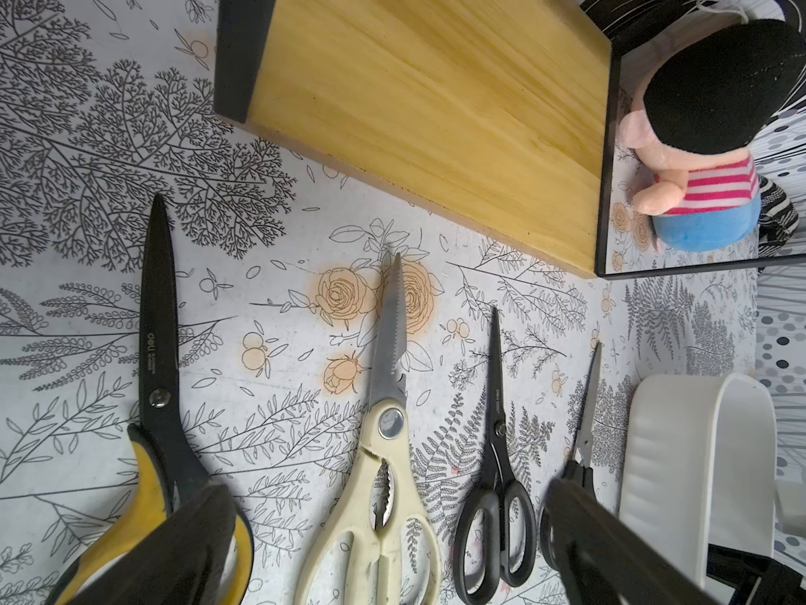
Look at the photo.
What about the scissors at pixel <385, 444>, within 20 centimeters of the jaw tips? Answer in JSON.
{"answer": true}
